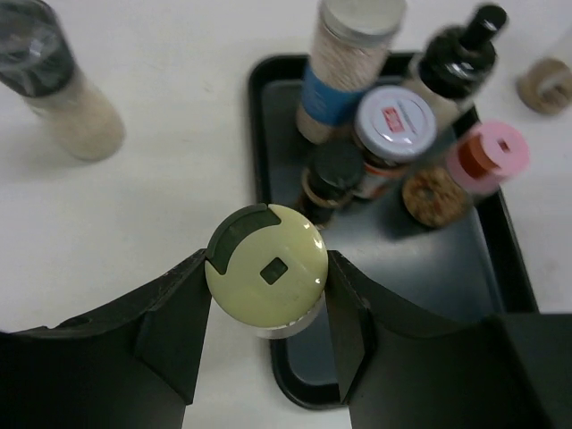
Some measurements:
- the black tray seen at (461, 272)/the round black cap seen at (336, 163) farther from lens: The black tray
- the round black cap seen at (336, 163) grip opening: 4 centimetres
